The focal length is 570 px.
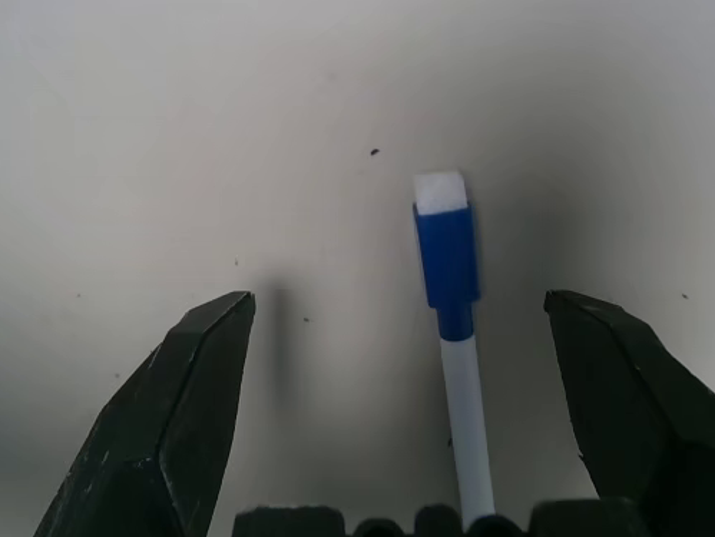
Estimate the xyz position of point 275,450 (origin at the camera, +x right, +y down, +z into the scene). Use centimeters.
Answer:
(-2.4, 5.2, 16.2)

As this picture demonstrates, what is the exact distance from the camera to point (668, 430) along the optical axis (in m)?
0.080

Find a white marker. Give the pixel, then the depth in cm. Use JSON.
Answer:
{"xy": [453, 311], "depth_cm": 14.6}

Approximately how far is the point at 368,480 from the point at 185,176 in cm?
10.1

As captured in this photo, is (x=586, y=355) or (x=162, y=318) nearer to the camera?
(x=586, y=355)

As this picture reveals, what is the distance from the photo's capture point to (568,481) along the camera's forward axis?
16.9cm

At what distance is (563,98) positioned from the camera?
0.414ft

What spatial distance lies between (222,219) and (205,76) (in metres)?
0.033

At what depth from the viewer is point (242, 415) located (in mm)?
157

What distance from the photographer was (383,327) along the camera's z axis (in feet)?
0.484

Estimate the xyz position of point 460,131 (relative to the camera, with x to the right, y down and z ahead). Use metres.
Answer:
(0.023, -0.031, 0.128)

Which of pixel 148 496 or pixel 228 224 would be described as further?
pixel 228 224

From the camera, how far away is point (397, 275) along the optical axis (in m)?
0.142

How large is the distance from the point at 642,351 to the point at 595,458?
2.2 centimetres

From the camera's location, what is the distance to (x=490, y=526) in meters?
0.063

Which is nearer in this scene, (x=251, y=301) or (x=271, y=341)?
(x=251, y=301)

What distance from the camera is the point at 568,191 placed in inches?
5.30

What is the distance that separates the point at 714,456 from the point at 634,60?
0.086 meters
